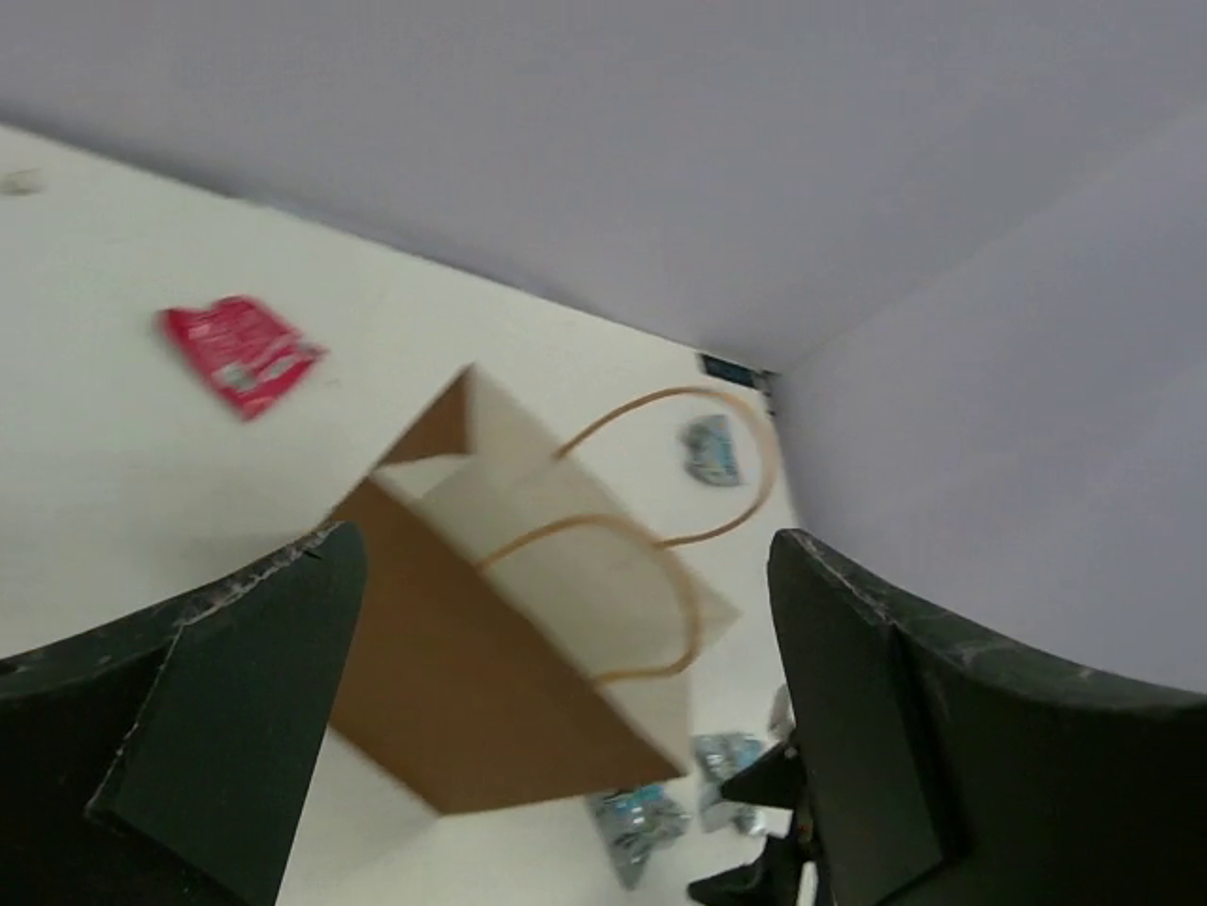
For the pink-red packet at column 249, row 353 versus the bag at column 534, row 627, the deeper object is the pink-red packet.
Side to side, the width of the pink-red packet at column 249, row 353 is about 0.089 metres.
